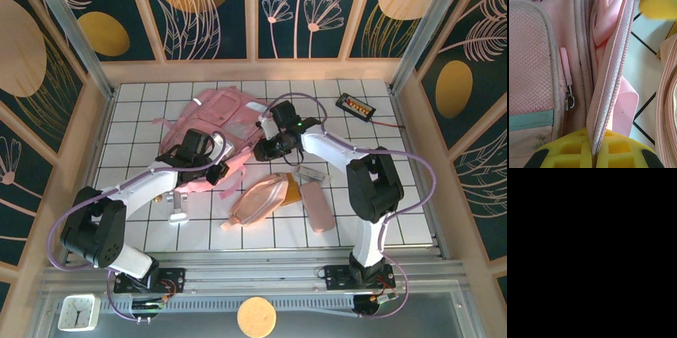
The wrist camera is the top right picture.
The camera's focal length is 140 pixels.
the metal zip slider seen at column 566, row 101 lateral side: left
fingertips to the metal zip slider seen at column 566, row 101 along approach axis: 0.023 metres
